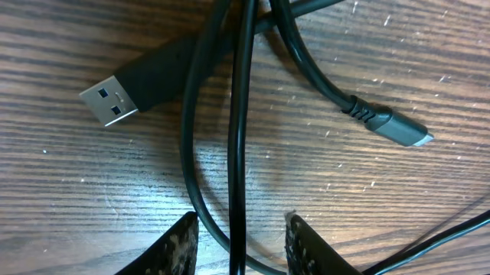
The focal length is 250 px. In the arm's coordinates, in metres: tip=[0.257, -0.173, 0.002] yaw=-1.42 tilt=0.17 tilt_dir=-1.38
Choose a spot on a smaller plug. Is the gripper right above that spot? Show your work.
Smaller plug: at (385, 121)
Going straight down, the gripper lands at: (238, 203)
Error right in the picture ~ 0.056 m
Error up in the picture ~ 0.036 m
Picture right, in the arm's axes = (cos(yaw), sin(yaw)) = (cos(-1.42), sin(-1.42)) = (0.150, -0.989)
Picture up, in the arm's axes = (-sin(yaw), cos(yaw)) = (0.989, 0.150)
Move = error right * picture right + error up * picture up = 0.056 * (0.150, -0.989) + 0.036 * (0.989, 0.150) = (0.044, -0.050) m
Target = tip + move = (0.257, -0.173) + (0.044, -0.050) = (0.301, -0.223) m
Length of the move = sqrt(0.044**2 + (-0.050)**2) = 0.067 m
Lined up (within 0.02 m)? 0.067 >= 0.02, so no
